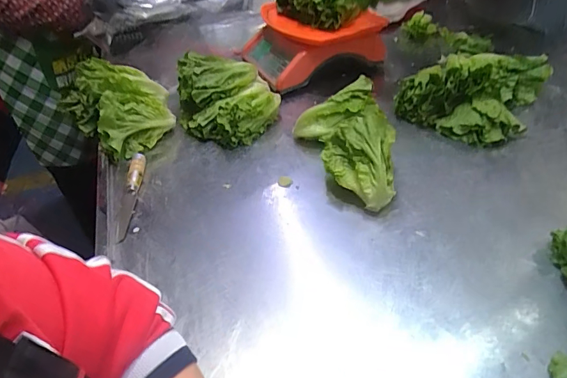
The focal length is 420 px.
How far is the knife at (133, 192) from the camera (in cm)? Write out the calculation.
Edges: (141, 153), (118, 242)
Physical size across the view ≈ 16.2 cm
Apparent size = √((141 − 118)² + (242 − 153)²) = 92 px
Depth = focal length × physical size / apparent size = 420 × 16.2 / 92 = 74.0 cm
